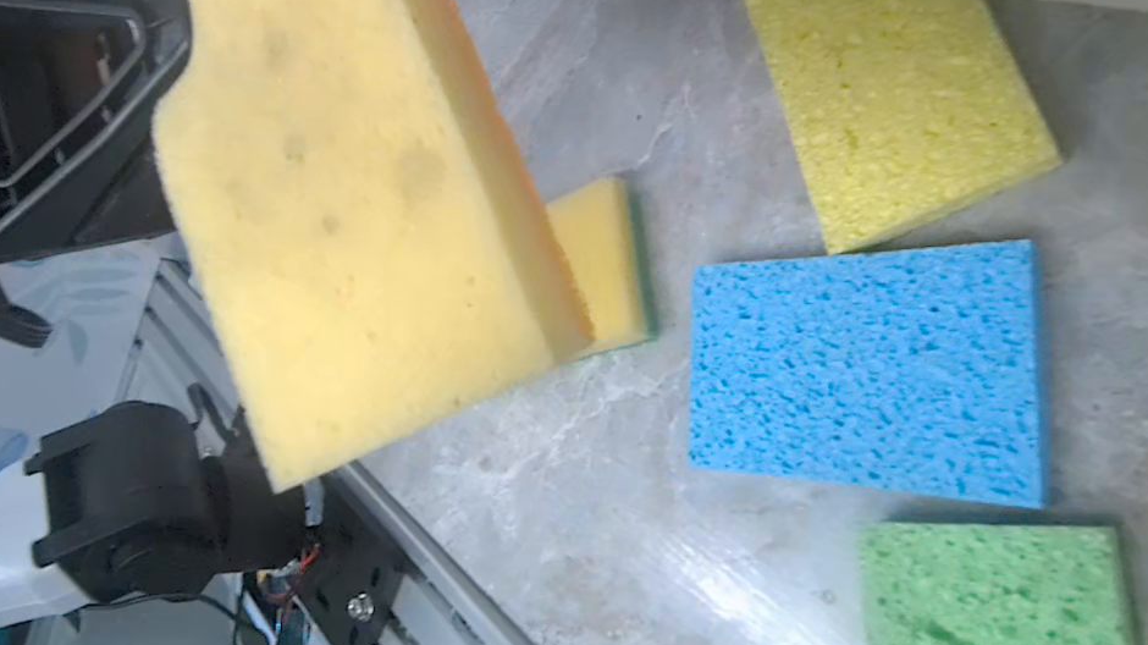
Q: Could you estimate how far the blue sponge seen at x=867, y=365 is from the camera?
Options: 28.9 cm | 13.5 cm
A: 28.9 cm
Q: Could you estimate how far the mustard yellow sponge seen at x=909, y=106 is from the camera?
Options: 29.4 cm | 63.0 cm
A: 29.4 cm
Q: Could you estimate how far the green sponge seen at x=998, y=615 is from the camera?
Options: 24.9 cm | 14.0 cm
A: 24.9 cm
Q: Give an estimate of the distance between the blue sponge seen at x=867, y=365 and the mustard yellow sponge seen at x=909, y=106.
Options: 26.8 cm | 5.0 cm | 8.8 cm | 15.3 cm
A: 8.8 cm
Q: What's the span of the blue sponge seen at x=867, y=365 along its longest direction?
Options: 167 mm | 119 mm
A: 119 mm
